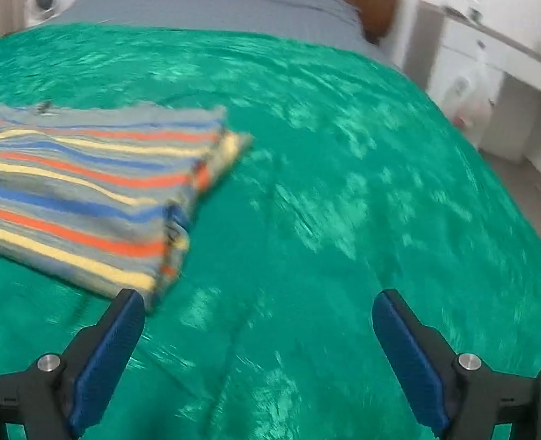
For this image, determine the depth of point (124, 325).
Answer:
about 3.6 inches
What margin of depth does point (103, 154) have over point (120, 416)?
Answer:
about 6.4 inches
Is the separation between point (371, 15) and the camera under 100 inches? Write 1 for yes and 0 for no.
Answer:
1
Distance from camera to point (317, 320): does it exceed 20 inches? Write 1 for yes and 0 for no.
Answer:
0
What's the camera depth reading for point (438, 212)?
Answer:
about 12.0 inches
